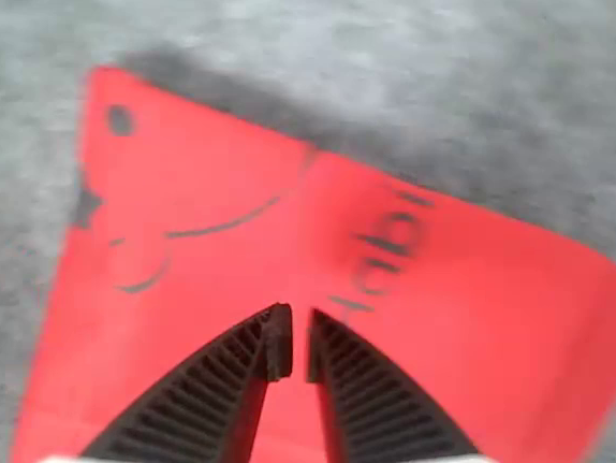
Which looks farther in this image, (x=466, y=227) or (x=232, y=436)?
(x=466, y=227)

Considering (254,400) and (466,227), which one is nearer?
(254,400)

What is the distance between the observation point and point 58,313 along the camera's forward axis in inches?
6.64

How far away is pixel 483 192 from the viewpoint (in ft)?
0.498

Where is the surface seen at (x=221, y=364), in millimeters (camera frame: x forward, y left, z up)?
(106, 19, -29)

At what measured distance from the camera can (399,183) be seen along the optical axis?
5.95 inches

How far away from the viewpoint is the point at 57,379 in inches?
6.78

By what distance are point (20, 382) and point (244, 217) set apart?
10.8cm

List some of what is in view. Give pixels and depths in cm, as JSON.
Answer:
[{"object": "red shirt", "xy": [187, 219], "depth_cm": 15.7}]

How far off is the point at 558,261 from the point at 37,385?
186 millimetres

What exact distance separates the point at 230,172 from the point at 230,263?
3.0 cm

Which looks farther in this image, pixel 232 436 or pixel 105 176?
pixel 105 176

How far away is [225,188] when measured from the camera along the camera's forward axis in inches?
6.04

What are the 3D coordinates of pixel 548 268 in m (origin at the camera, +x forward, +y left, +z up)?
(0.157, -0.080, -0.012)

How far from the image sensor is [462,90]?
0.143m

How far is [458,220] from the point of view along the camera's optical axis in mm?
154

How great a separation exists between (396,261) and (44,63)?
0.401 ft

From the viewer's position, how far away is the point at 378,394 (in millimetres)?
95
